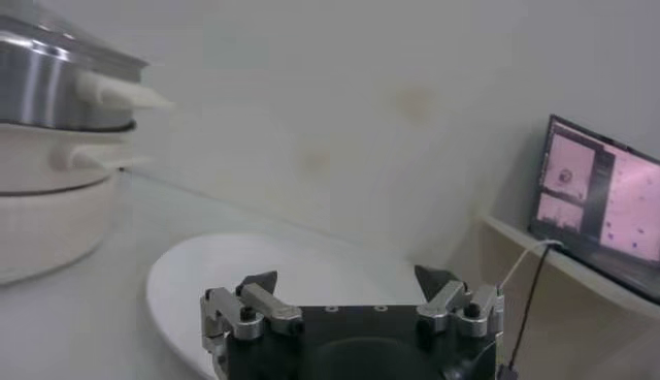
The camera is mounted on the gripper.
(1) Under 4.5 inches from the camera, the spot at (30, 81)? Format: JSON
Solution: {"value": false}
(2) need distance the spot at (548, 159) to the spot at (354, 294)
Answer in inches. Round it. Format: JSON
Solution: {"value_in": 20}
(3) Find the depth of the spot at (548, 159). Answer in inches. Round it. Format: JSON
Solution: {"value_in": 28}
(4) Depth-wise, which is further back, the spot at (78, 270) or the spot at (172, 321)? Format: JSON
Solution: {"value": "spot at (78, 270)"}
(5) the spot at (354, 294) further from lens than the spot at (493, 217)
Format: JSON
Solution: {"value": false}
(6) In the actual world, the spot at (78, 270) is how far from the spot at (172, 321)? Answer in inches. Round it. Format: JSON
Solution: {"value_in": 6}
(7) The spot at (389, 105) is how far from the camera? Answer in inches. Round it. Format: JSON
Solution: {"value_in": 27}
